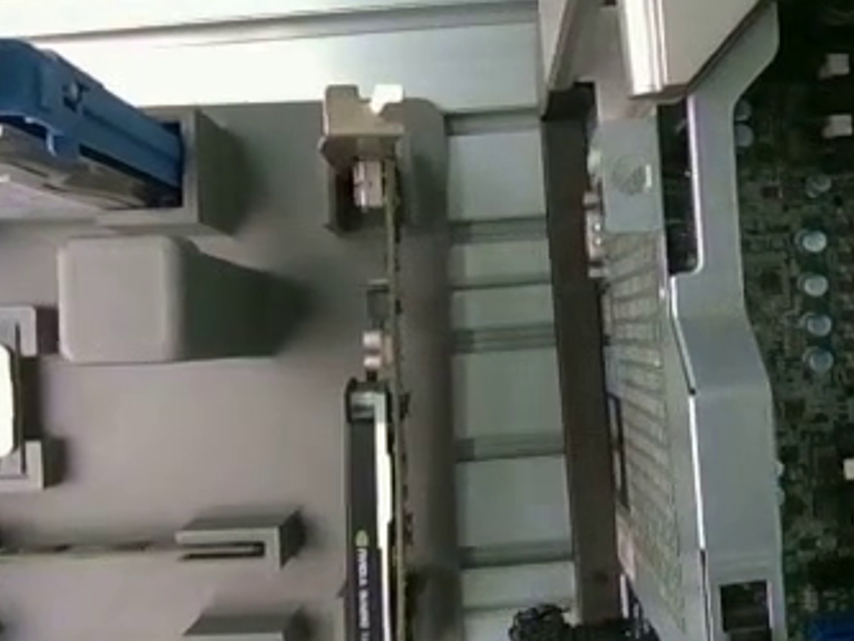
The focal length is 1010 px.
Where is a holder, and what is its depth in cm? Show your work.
Pixel: (121, 303)
Edge pixels: (182, 238), (187, 361)
Apparent size = sqrt((187 - 182)**2 + (361 - 238)**2) = 123 px
Actual size ~ 2.8 cm
Distance = focal length * actual size / apparent size = 1010 * 2.8 / 123 = 23.0 cm
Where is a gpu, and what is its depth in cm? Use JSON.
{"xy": [370, 542], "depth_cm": 29.1}
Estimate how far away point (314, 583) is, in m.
0.366
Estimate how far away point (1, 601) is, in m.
0.364
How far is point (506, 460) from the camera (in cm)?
37.3
